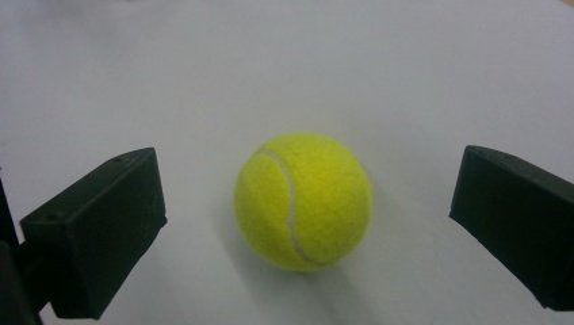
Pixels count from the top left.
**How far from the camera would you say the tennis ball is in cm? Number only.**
11.5

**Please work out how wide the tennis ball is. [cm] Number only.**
6.1

